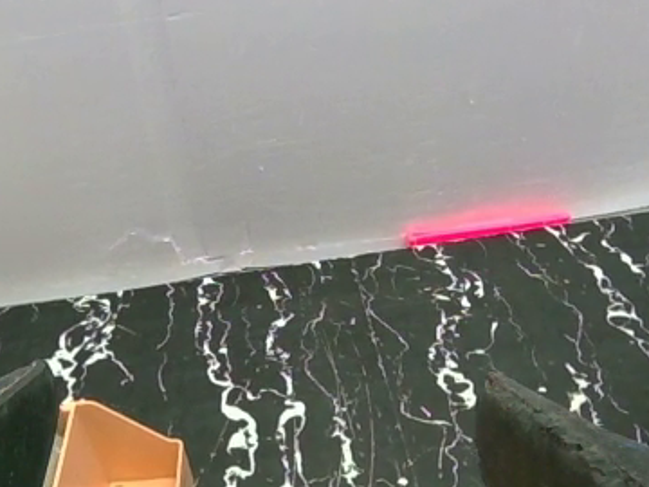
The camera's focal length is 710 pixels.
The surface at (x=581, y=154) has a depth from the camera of 27.5 inches.
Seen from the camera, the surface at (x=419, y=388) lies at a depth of 21.5 inches.
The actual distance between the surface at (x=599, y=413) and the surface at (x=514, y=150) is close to 10.5 inches.
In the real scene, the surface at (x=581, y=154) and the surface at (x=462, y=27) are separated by 7.2 inches, point to point.
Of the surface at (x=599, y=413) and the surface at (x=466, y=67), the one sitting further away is the surface at (x=466, y=67).
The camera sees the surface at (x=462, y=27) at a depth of 23.9 inches.
